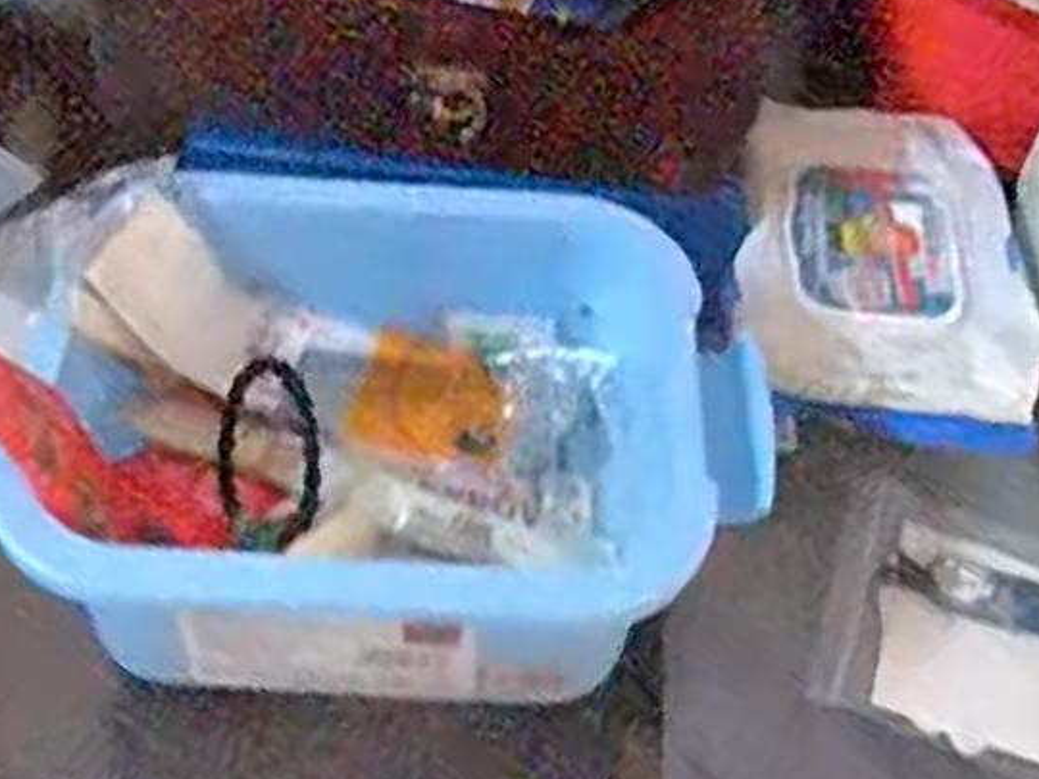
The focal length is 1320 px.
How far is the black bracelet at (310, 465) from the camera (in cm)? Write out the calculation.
Edge pixels: (268, 354), (268, 551)
Physical size ~ 5.7 cm
Size in pixels = 551 - 354 = 197 px
Depth = focal length * physical size / size in pixels = 1320 * 5.7 / 197 = 38.2 cm
